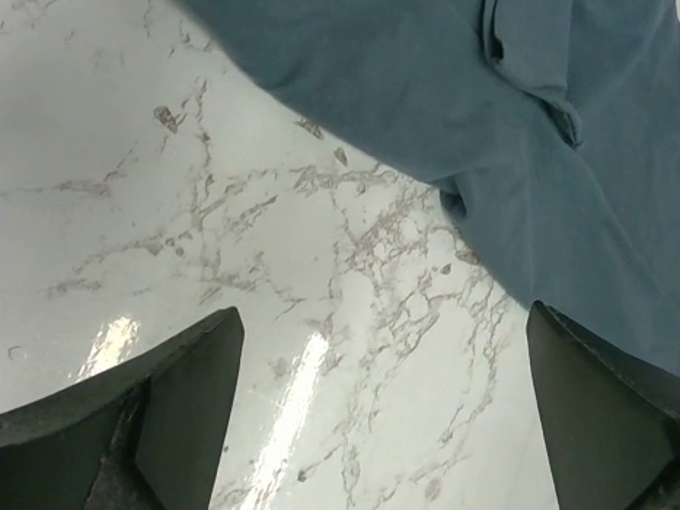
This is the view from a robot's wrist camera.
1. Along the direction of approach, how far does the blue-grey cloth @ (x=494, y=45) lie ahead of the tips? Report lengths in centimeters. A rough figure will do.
about 18 cm
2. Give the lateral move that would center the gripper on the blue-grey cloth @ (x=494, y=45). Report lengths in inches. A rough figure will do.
right by 2 in
